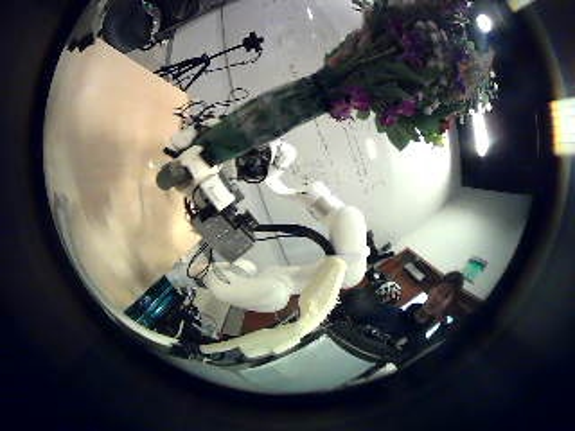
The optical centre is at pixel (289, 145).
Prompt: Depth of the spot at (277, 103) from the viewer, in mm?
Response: 103

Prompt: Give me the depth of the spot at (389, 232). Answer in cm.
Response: 103.8

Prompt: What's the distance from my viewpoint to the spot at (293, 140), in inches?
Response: 44.3

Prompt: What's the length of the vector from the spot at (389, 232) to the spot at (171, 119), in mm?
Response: 1966

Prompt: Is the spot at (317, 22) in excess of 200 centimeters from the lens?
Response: no

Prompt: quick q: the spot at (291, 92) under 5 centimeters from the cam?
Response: no

